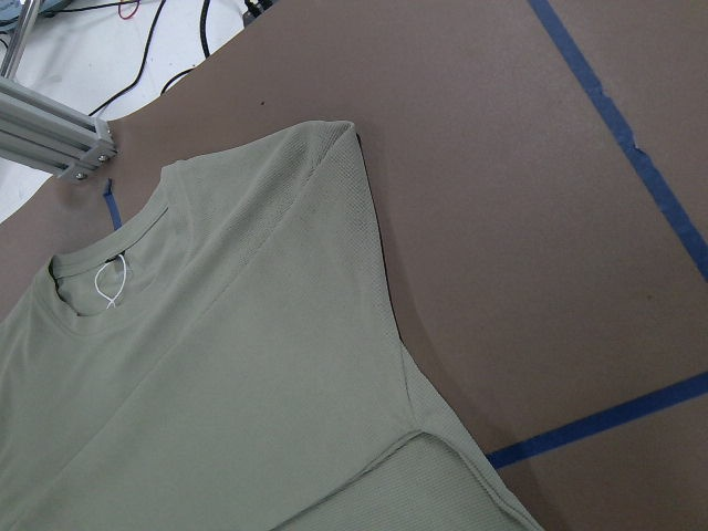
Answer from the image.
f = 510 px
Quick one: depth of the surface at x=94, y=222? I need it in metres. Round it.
0.50 m

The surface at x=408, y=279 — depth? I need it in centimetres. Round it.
35 cm

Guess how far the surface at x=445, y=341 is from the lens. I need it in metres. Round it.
0.34 m

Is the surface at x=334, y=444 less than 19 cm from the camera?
no

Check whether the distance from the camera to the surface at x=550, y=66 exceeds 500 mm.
no

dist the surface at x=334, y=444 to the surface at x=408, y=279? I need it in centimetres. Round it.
12 cm

